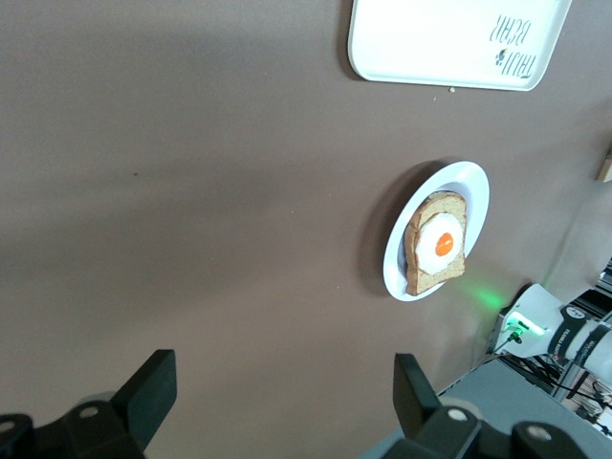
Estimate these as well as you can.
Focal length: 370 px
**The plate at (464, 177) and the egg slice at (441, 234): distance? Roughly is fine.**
86 mm.

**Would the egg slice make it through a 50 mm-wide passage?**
Nope.

